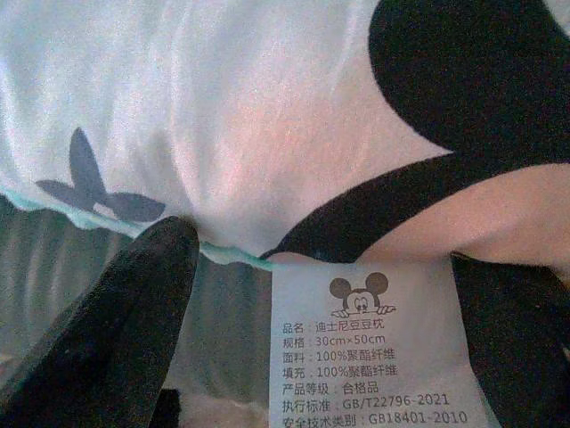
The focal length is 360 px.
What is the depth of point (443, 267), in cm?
9.7
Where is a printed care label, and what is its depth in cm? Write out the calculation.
Position in the image: (364, 349)
Endpoints: (270, 341), (466, 341)
Size in pixels = 466 - 270 = 196 px
Real size ≈ 5.2 cm
Distance from the camera = focal length · real size / size in pixels = 360 · 5.2 / 196 = 9.6 cm
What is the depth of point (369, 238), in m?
0.08
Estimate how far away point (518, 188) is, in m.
0.07
